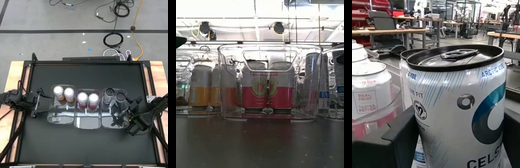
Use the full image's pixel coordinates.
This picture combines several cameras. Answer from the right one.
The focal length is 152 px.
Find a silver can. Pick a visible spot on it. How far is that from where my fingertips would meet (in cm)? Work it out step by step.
Where the fingertips would meet: pixel (459, 110), depth: about 10.9 cm
Silver can: pixel (460, 108), depth: about 6.9 cm
Forward = object depth - fingertip depth = 6.9 - 10.9 = -4.0 cm
Right of the fingertips: about -0.4 cm
Down from the fingertips: about -0.8 cm
Total distance = sqrt(forward^2 + right^2 + down^2) = sqrt((-4.0)^2 + (-0.4)^2 + (-0.8)^2) = 4.1 cm
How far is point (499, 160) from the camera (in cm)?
9.3
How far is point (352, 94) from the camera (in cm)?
18.6
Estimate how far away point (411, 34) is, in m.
4.43
